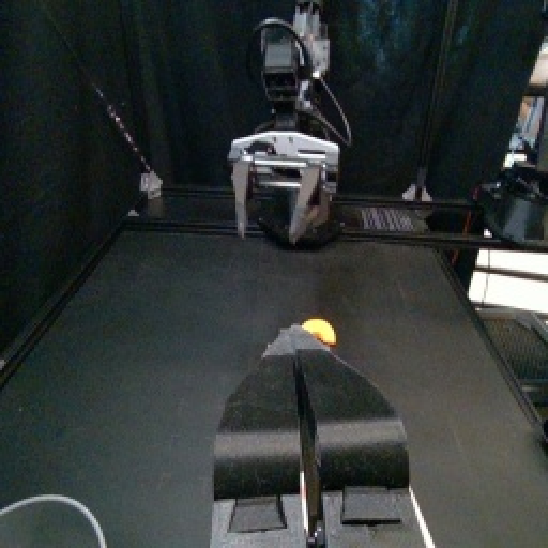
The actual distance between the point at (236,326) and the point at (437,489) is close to 33.7cm.
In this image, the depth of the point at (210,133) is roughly 95.1cm.
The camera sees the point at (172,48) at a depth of 90.0cm.
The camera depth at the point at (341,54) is 87.8cm.
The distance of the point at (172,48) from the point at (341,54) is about 45.4cm.
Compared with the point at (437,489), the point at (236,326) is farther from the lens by 19.1cm.
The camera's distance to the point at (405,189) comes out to 99.2cm.
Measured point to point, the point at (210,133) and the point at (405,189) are 58.3cm apart.
